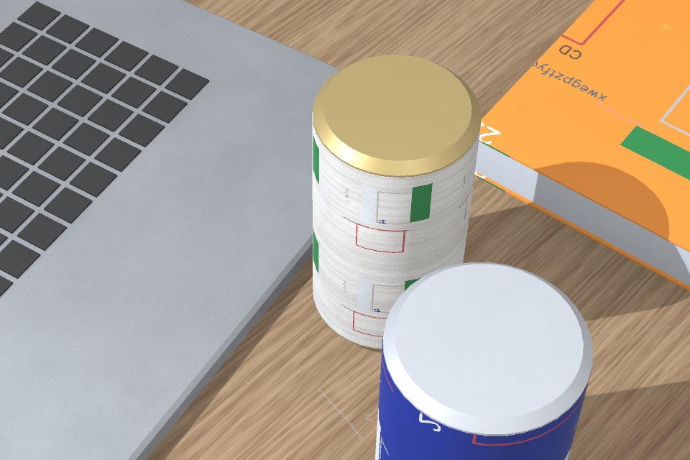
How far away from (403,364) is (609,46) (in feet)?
0.953

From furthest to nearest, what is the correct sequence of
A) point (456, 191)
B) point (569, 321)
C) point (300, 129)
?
point (300, 129) → point (456, 191) → point (569, 321)

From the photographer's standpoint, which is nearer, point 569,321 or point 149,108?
point 569,321

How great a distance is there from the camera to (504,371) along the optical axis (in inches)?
19.22

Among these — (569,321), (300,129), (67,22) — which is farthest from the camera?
(67,22)

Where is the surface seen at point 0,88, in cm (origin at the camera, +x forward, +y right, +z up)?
(70.9, -17.2, 7.1)

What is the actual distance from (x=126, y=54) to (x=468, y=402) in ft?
1.069

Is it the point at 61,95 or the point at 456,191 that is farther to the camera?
the point at 61,95

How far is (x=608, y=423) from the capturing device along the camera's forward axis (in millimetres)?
604

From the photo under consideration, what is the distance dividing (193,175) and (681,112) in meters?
0.237

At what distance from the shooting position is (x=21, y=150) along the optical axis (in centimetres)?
68.3

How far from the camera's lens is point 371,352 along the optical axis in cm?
62.6

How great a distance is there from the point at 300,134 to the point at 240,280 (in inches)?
3.69

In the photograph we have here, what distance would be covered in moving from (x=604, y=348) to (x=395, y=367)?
0.556ft

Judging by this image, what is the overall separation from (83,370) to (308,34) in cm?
24.3

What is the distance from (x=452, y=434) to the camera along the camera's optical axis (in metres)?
0.482

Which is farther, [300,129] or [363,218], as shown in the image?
[300,129]

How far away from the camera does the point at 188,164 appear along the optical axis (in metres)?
0.680

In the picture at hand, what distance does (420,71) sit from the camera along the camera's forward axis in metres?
0.565

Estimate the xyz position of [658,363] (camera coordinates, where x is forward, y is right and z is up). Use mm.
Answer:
(625, 138, -59)

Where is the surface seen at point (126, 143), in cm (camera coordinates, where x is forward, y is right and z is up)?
(68.7, -10.6, 4.2)

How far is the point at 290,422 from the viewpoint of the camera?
0.602 m

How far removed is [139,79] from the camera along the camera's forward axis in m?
0.716
